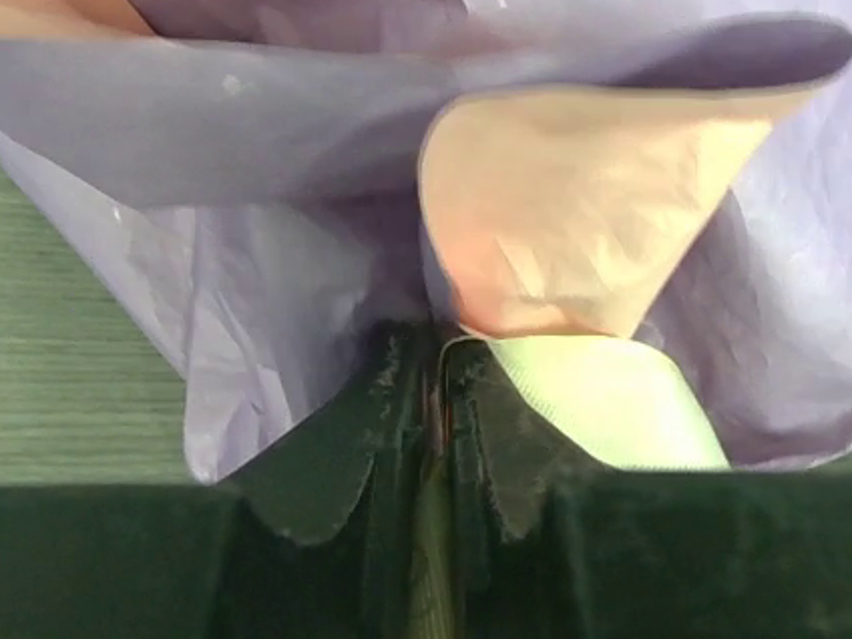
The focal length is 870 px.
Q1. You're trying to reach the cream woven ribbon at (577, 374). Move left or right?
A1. Right.

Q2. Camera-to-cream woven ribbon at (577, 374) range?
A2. 129 millimetres.

